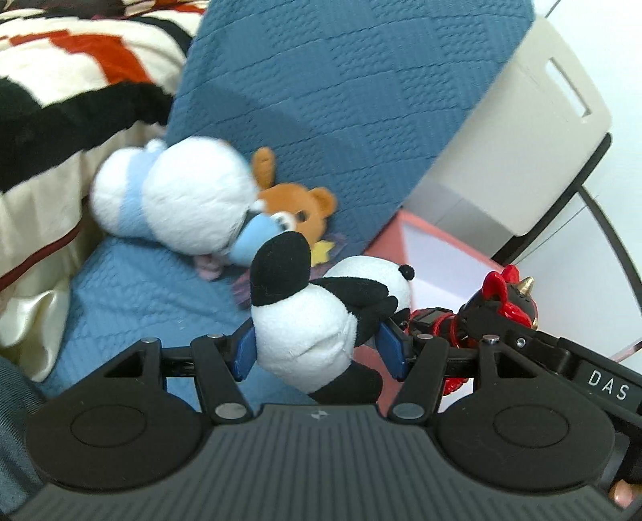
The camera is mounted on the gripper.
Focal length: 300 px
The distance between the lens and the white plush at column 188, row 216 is 10.6 in.
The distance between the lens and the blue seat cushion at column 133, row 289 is 11.9 in.
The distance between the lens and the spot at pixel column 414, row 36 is 10.4 in.
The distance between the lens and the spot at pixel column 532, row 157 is 15.5 in.
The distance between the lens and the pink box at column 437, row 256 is 20.1 in.
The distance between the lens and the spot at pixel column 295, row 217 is 15.1 in.
